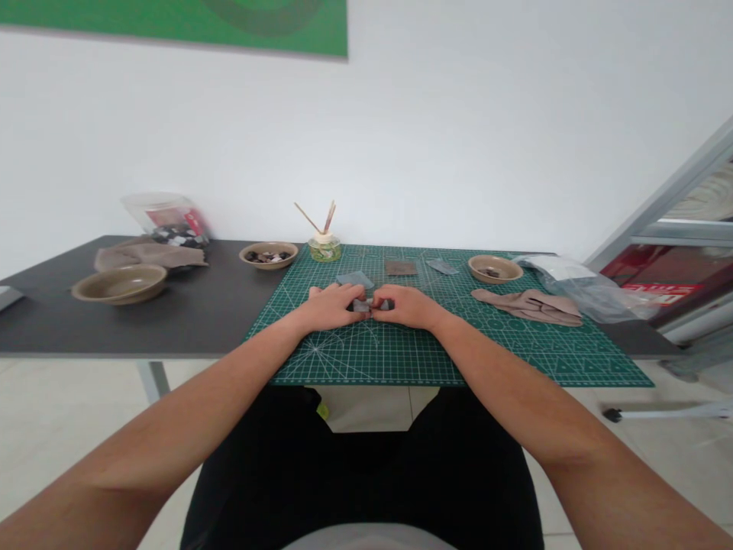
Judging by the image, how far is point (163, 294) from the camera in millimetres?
462

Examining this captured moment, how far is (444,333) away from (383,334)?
0.317ft

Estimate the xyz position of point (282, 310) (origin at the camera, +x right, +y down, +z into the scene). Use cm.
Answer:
(-14.2, 8.1, 42.6)

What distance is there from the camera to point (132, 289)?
0.463 metres

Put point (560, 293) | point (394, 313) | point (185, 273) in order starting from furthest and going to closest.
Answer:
point (185, 273)
point (560, 293)
point (394, 313)

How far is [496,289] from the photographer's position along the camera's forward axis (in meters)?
0.484

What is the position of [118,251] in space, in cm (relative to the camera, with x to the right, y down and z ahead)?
(-47.8, -6.0, 50.9)

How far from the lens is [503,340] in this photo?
0.364m

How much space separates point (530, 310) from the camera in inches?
15.91

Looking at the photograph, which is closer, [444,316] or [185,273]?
[444,316]

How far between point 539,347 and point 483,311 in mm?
111

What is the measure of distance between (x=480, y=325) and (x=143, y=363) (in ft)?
3.135

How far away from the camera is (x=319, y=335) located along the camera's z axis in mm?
379

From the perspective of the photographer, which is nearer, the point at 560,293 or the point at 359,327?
the point at 359,327

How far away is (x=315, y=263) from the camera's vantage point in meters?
0.559

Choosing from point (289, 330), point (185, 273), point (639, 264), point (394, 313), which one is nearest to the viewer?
point (289, 330)

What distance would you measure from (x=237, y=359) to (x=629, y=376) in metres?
0.539

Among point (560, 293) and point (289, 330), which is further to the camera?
point (560, 293)

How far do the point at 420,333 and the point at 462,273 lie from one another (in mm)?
243

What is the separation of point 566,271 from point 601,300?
0.316 ft

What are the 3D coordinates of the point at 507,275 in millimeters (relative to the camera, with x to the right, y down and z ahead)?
(311, 0, 496)

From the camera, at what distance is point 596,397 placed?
0.960 metres

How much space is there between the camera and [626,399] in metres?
0.924
